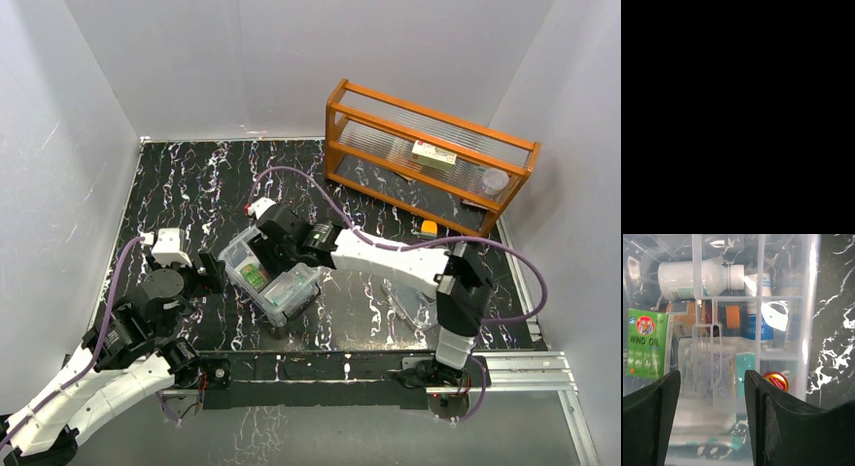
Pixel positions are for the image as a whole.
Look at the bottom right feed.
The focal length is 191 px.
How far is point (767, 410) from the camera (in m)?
0.083
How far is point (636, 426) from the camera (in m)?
0.069
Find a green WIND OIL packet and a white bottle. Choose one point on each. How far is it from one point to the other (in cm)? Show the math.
Green WIND OIL packet: pixel (647, 350), depth ≈ 15.3 cm
White bottle: pixel (681, 277), depth ≈ 22.1 cm
Difference across the image ≈ 8.7 cm
Depth difference = 22.1 − 15.3 = 6.8 cm
Distance = √(difference across the image² + depth difference²) = √(8.7² + 6.8²) = 11.0 cm
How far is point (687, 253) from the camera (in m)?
0.253
